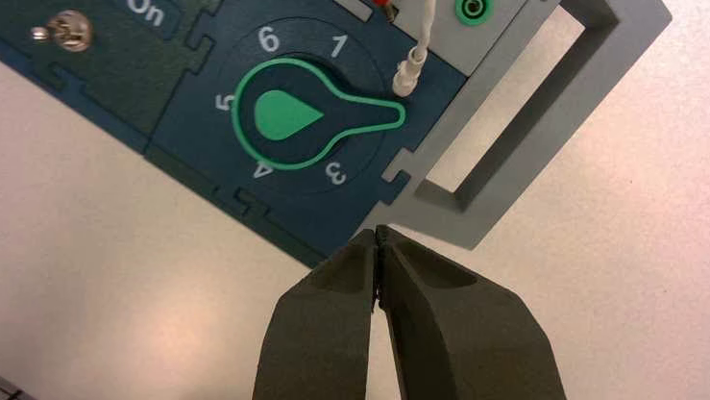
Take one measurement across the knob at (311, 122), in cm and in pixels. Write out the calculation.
True size ≈ 3.8 cm
Edge pixels: (289, 170), (333, 77)
Apparent size = √((333 − 289)² + (170 − 77)²) = 103 px
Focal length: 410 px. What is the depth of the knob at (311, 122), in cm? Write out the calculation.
Depth = focal length × true size / apparent size = 410 × 3.8 / 103 = 15.1 cm
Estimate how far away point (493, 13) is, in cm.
15.3
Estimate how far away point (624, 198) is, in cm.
24.8
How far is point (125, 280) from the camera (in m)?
0.309
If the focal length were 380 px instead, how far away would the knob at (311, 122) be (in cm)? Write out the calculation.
Depth = focal length × true size / apparent size = 380 × 3.8 / 103 = 14.0 cm
